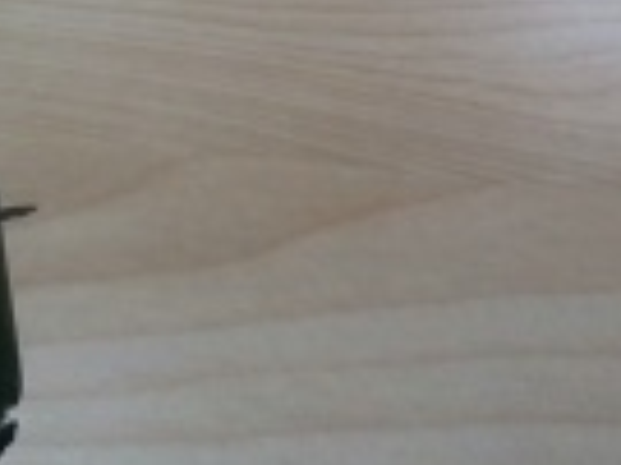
the surface at x=480, y=112 ↔ the surface at x=489, y=140 distance:
0.7 cm
lens-to-surface at x=315, y=347 distance:
15.9 cm
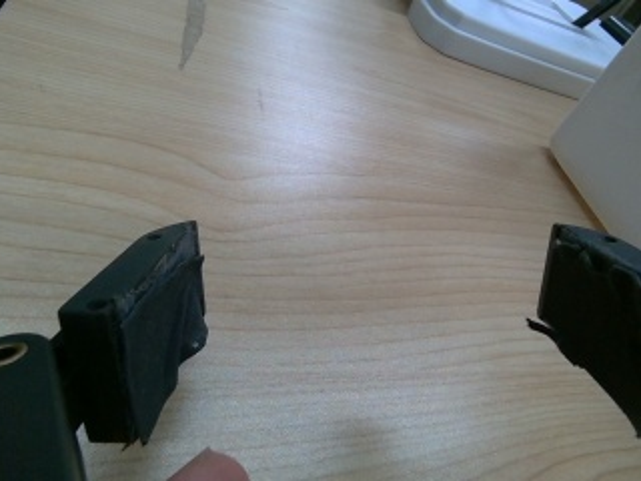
the surface at x=183, y=89 ↔ the surface at x=15, y=147 distance:
7.4 cm
lens-to-surface at x=505, y=127 distance:
28.6 cm
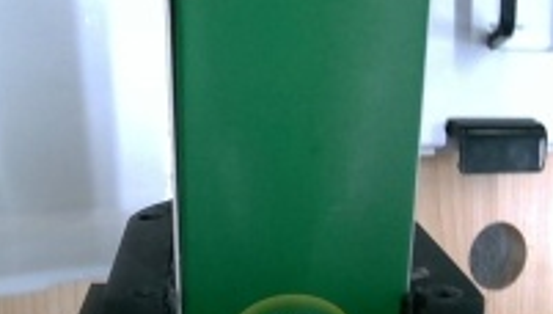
the surface at x=83, y=260 ↔ the surface at x=158, y=282 distance:
14.9 cm
lens-to-surface at x=345, y=100 distance:
7.4 cm
